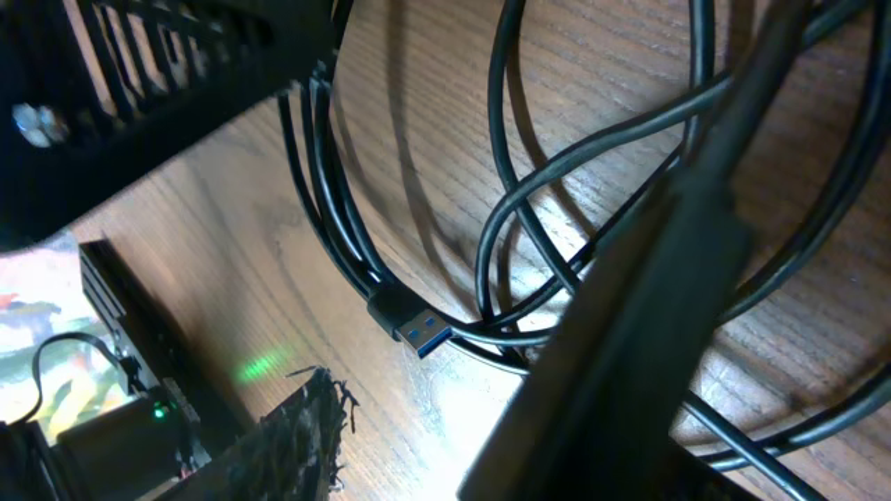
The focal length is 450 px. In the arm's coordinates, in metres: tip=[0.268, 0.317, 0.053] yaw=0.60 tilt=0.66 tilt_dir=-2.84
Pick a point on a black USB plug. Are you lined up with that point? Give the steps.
Black USB plug: pixel (404, 313)
Where the gripper would land, going straight down: (559, 320)
Error right in the image ≈ -0.037 m
Error up in the image ≈ 0.004 m
Image right, in the arm's axes = (cos(yaw), sin(yaw)) = (cos(0.60), sin(0.60)) = (0.825, 0.565)
Image up, in the arm's axes = (-sin(yaw), cos(yaw)) = (-0.565, 0.825)
Move = error right × image right + error up × image up = -0.037 × (0.825, 0.565) + 0.004 × (-0.565, 0.825) = (-0.033, -0.018) m
Goal = tip + move = (0.268, 0.317) + (-0.033, -0.018) = (0.235, 0.299) m
Length of the move = √((-0.033)² + (-0.018)²) = 0.038 m
Lined up (within 0.02 m)? 0.038 ≥ 0.02, so no
